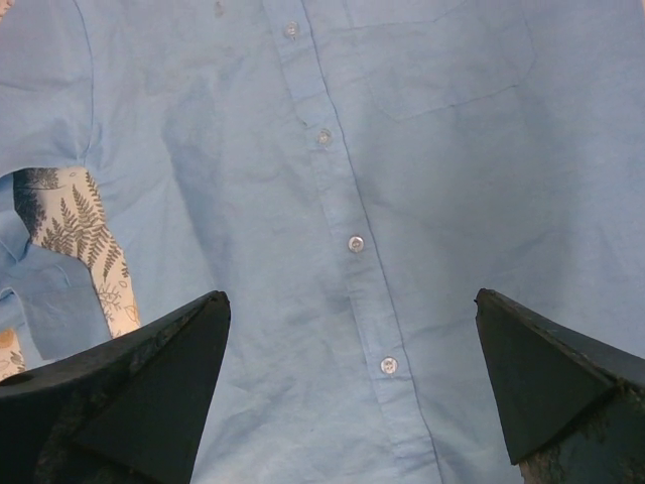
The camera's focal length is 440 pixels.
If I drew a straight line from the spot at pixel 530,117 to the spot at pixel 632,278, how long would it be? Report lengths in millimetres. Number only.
124
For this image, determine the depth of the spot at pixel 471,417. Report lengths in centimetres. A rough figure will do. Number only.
29
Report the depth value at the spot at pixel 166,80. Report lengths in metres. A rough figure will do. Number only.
0.37
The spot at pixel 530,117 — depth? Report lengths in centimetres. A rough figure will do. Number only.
29
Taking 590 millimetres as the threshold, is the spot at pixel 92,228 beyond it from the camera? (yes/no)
no
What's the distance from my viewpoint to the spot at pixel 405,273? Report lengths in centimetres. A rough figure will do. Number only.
31
